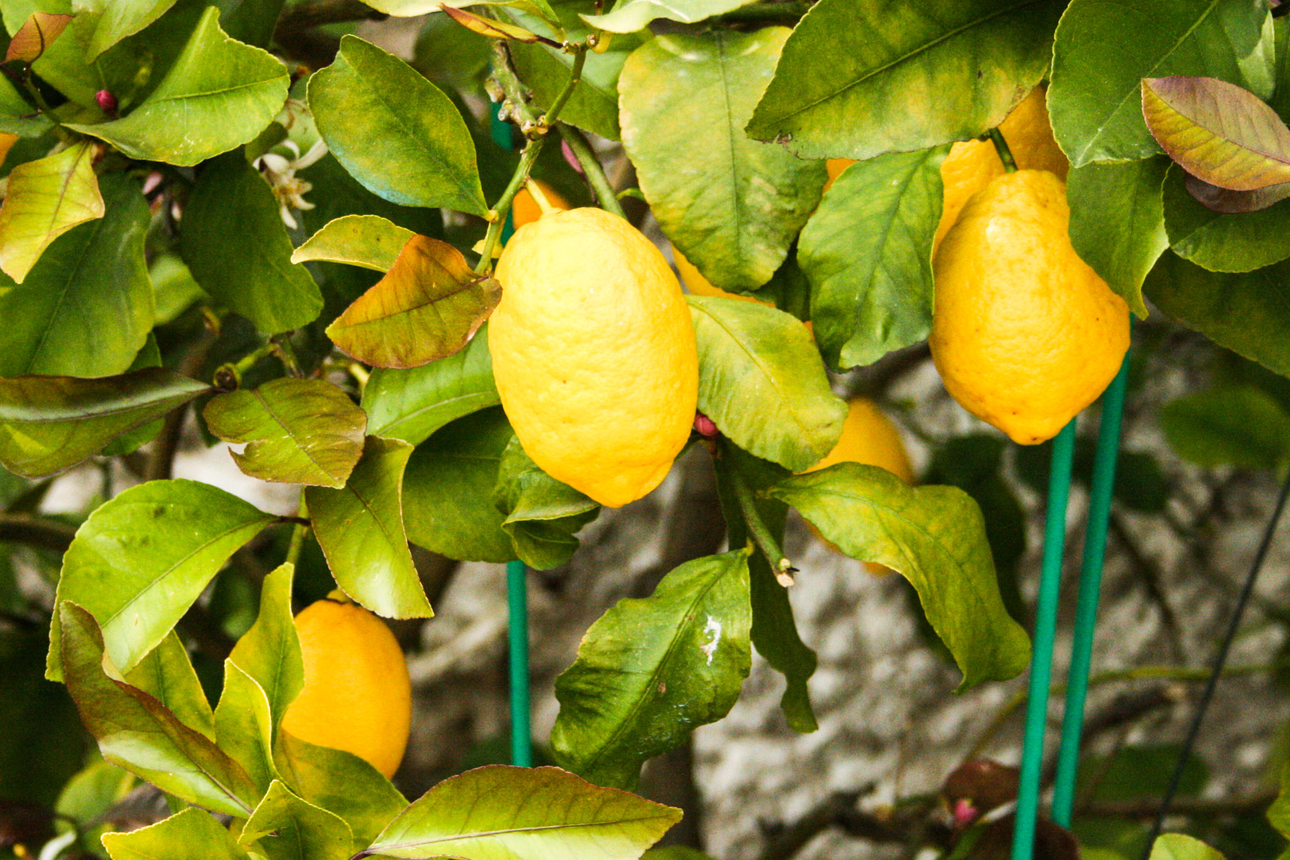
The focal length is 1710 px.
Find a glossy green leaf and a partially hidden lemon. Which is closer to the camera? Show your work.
Glossy green leaf: pixel (920, 556), depth ≈ 55.7 cm
Partially hidden lemon: pixel (595, 352), depth ≈ 50.5 cm
Comparison: 50.5 < 55.7
Closer: partially hidden lemon
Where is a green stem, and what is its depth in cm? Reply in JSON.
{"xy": [591, 169], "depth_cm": 55.8}
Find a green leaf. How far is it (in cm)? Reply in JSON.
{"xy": [719, 157], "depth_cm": 54.3}
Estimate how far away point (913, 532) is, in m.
0.562
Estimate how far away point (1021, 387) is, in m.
0.553
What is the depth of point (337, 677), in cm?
61.3
